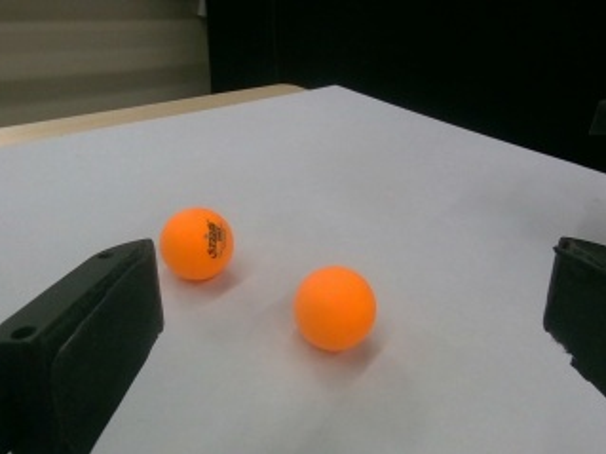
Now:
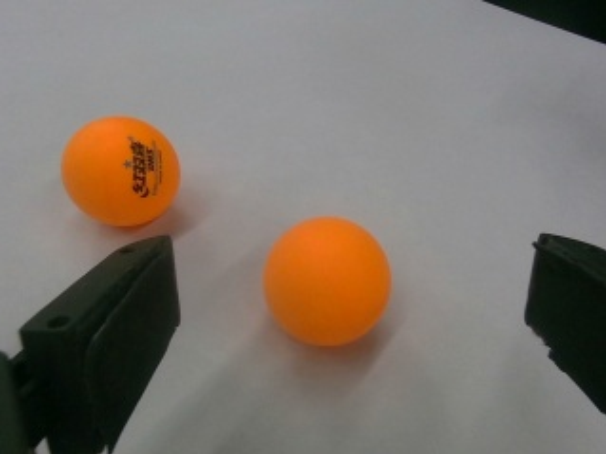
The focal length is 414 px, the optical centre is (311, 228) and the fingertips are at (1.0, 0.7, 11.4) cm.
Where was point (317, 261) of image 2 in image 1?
[328, 289]
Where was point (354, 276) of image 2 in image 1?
[351, 298]
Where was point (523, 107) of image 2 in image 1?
[478, 201]
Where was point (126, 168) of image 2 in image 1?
[204, 238]
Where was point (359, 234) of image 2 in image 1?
[355, 275]
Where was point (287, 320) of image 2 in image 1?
[308, 329]
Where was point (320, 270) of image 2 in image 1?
[330, 295]
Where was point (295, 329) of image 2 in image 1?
[313, 335]
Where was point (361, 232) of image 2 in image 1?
[356, 274]
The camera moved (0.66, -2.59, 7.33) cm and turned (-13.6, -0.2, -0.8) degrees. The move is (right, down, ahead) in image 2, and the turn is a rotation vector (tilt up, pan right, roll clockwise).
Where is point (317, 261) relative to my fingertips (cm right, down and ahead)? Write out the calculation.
Same point in image 1: (328, 289)
Lens distortion: small
Corrected for the turn = (328, 289) rotated by (13.6, 0.2, 0.8) degrees = (329, 190)
Parallax in y = 190 − 261 = -71 px
Pixels from centre = 190 − 228 = -38 px
Depth = (focal length × move down − pixels from centre × move ahead) ÷ parallax = (414 × (-2.59) − (-38) × 7.33) ÷ (-71) = (-1072.26 − (-278.54)) ÷ (-71) = -793.72 ÷ (-71) = 11.2 cm
Right of the camera = (x − centre x) × depth ÷ focal length = (317 − 311) × 11.2 ÷ 414 = 0.2 cm
Down from the camera = (y − centre y) × depth ÷ focal length = (261 − 228) × 11.2 ÷ 414 = 0.9 cm
Offset = (right, down, depth) − fingertips = (0.2, 0.9, 11.2) − (1.0, 0.7, 11.4) = (-0.8, 0.2, -0.2) cm
Between the fingers? yes
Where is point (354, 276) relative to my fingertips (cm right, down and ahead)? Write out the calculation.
Same point in image 1: (351, 298)
Lens distortion: small
Corrected for the turn = (351, 298) rotated by (13.6, 0.2, 0.8) degrees = (352, 200)
Parallax in y = 200 − 276 = -76 px
Pixels from centre = 200 − 228 = -28 px
Depth = (focal length × move down − pixels from centre × move ahead) ÷ parallax = (414 × (-2.59) − (-28) × 7.33) ÷ (-76) = (-1072.26 − (-205.24)) ÷ (-76) = -867.02 ÷ (-76) = 11.4 cm
Right of the camera = (x − centre x) × depth ÷ focal length = (354 − 311) × 11.4 ÷ 414 = 1.2 cm
Down from the camera = (y − centre y) × depth ÷ focal length = (276 − 228) × 11.4 ÷ 414 = 1.3 cm
Offset = (right, down, depth) − fingertips = (1.2, 1.3, 11.4) − (1.0, 0.7, 11.4) = (0.2, 0.6, 0.0) cm
Between the fingers? yes
